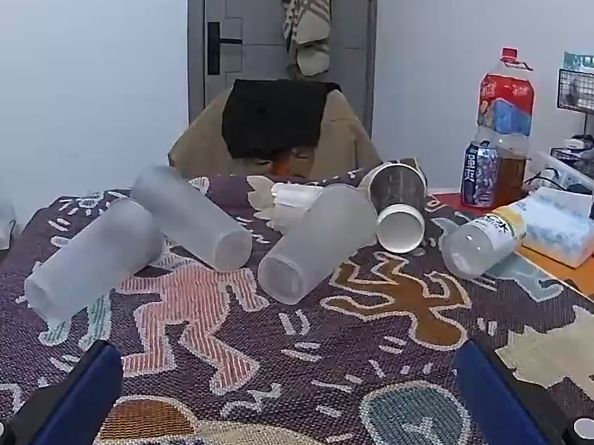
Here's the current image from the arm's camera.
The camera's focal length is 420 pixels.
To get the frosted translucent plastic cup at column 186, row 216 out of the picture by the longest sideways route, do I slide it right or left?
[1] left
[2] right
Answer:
2
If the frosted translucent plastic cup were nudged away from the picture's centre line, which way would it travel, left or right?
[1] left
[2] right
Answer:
1
